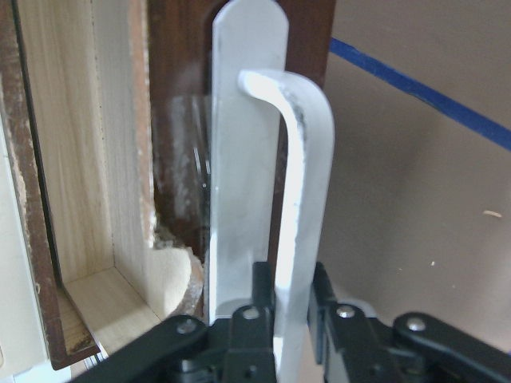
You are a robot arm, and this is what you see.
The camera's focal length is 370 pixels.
[request] Please estimate the fingertips' distance from the handle @ (307,199).
a) 2.3 inches b) 4.9 inches
[reply] a)
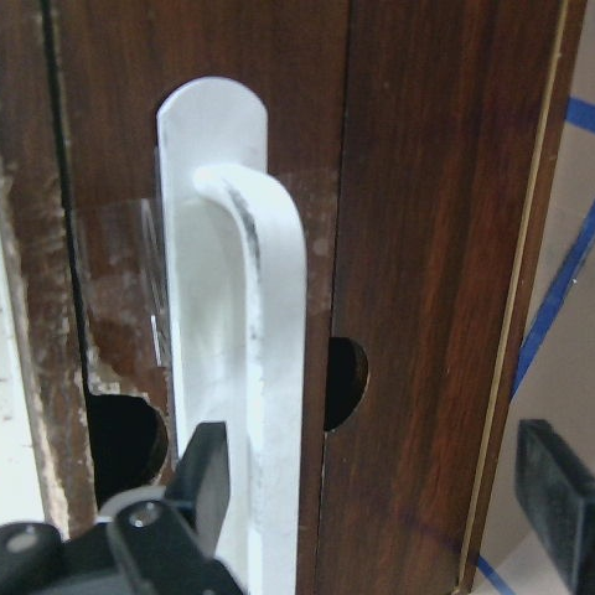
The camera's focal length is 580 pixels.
[request] Please estimate the fingertips' distance from the handle @ (233,310).
a) 8.5 inches b) 4.1 inches c) 2.0 inches
[reply] c)
